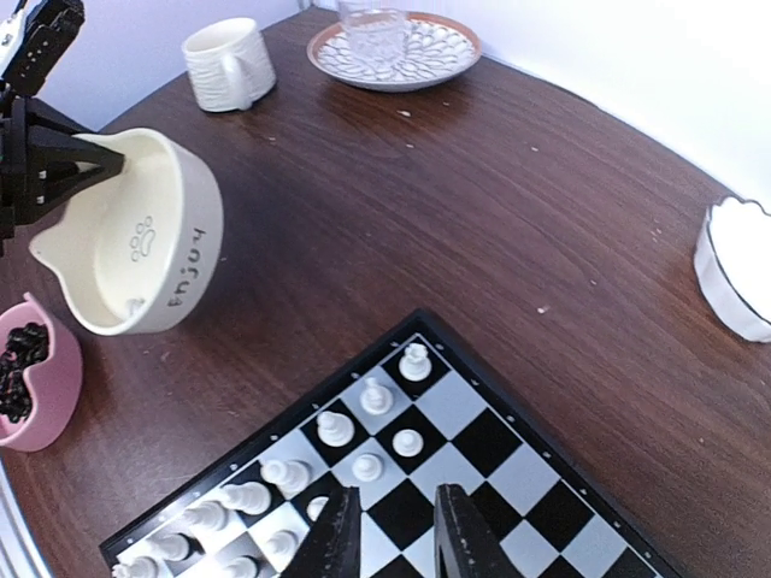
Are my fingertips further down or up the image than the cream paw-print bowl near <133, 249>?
In the image, the fingertips appear further down.
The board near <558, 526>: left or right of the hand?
My answer: right.
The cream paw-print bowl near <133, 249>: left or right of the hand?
My answer: left.
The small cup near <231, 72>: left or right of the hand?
My answer: left.
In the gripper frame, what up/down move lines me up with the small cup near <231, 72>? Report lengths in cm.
Go 14.3 cm up.
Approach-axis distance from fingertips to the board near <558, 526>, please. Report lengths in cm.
Looks like 5.8 cm.
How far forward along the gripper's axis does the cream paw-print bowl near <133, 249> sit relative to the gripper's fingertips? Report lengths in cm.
Approximately 16.2 cm.
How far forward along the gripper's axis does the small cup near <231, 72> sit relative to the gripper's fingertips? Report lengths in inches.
14.0 in along the approach axis.
